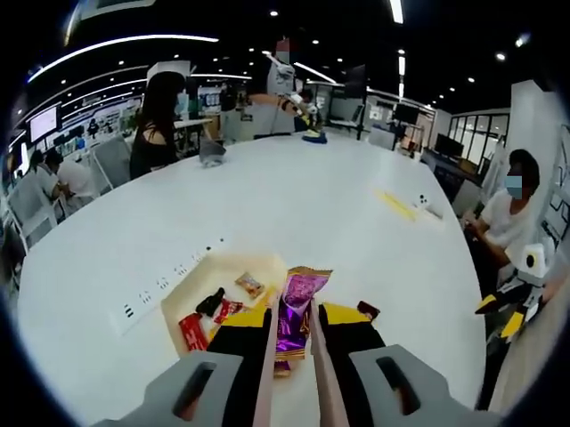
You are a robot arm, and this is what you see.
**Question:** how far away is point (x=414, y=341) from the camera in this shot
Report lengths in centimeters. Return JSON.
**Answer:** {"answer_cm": 19.8}

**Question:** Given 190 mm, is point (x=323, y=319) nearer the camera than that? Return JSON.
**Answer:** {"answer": true}

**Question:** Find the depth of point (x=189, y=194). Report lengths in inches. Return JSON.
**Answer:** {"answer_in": 19.7}

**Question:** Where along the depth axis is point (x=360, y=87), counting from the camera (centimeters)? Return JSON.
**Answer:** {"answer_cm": 147.1}

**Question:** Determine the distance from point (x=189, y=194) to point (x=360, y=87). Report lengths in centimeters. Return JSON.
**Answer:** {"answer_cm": 187.6}

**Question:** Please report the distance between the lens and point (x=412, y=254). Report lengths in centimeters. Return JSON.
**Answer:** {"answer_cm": 36.4}

